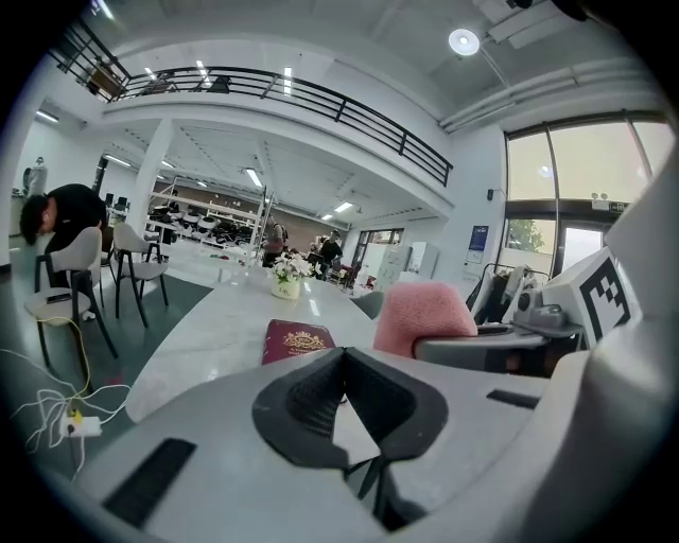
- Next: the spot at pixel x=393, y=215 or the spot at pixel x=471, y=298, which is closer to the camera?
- the spot at pixel x=471, y=298
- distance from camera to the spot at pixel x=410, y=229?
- around 4.03 m
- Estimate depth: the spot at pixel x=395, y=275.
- around 3.55 m
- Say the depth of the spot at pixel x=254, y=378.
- around 0.06 m
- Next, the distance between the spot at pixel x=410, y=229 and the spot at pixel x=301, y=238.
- around 3.46 m
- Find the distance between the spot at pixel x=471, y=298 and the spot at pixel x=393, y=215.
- around 3.23 m
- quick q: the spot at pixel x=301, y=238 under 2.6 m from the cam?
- no
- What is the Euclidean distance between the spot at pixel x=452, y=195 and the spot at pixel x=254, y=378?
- around 4.06 m
